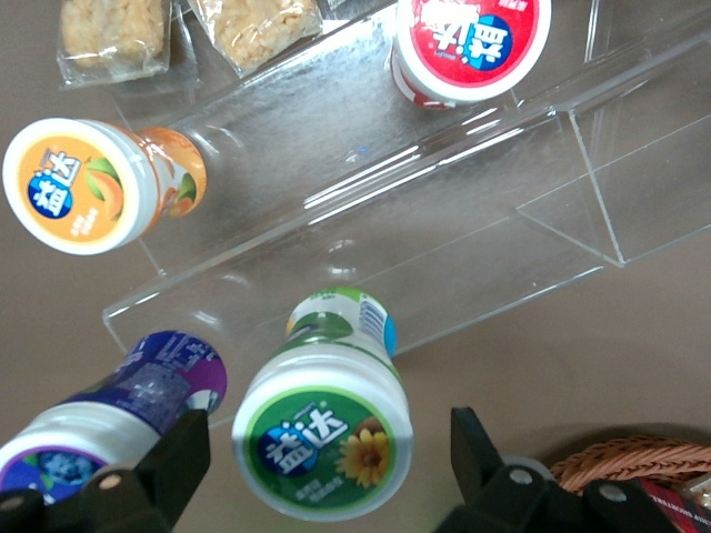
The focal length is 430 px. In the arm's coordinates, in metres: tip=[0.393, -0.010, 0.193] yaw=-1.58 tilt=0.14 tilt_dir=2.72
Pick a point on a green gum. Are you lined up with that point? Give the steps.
Green gum: pixel (323, 439)
Where the gripper would land: (333, 414)
Gap right in the image ≈ 0.001 m
Gap up in the image ≈ 0.010 m (measured in the arm's xy plane; from this camera angle, the point appears below the landing spot)
Image right, in the arm's axes = (cos(yaw), sin(yaw)) = (cos(-1.58), sin(-1.58)) = (-0.009, -1.000)
Image up, in the arm's axes = (-sin(yaw), cos(yaw)) = (1.000, -0.009)
Move = gap right × image right + gap up × image up = 0.001 × (-0.009, -1.000) + 0.010 × (1.000, -0.009) = (0.010, -0.001) m
Target = tip + move = (0.393, -0.010) + (0.010, -0.001) = (0.403, -0.011) m
Distance to move = √(0.010² + (-0.001)²) = 0.010 m
Lined up (within 0.02 m)? 0.010 < 0.02, so yes
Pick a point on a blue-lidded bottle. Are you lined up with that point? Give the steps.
Blue-lidded bottle: pixel (112, 428)
Where the gripper would land: (333, 414)
Gap right in the image ≈ -0.069 m
Gap up in the image ≈ 0.007 m (measured in the arm's xy plane; from this camera angle, the point appears below the landing spot)
Image right, in the arm's axes = (cos(yaw), sin(yaw)) = (cos(-1.58), sin(-1.58)) = (-0.009, -1.000)
Image up, in the arm's axes = (-sin(yaw), cos(yaw)) = (1.000, -0.009)
Move = gap right × image right + gap up × image up = -0.069 × (-0.009, -1.000) + 0.007 × (1.000, -0.009) = (0.008, 0.069) m
Target = tip + move = (0.393, -0.010) + (0.008, 0.069) = (0.401, 0.059) m
Distance to move = √(0.008² + 0.069²) = 0.069 m
Lined up (within 0.02 m)? 0.069 ≥ 0.02, so no
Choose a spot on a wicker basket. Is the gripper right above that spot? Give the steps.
Wicker basket: pixel (633, 472)
Where the gripper would land: (333, 414)
Gap right in the image ≈ 0.207 m
Gap up in the image ≈ -0.147 m
Image right, in the arm's axes = (cos(yaw), sin(yaw)) = (cos(-1.58), sin(-1.58)) = (-0.009, -1.000)
Image up, in the arm's axes = (-sin(yaw), cos(yaw)) = (1.000, -0.009)
Move = gap right × image right + gap up × image up = 0.207 × (-0.009, -1.000) + (-0.147) × (1.000, -0.009) = (-0.149, -0.206) m
Target = tip + move = (0.393, -0.010) + (-0.149, -0.206) = (0.244, -0.216) m
Distance to move = √((-0.149)² + (-0.206)²) = 0.254 m
Lined up (within 0.02 m)? 0.254 ≥ 0.02, so no
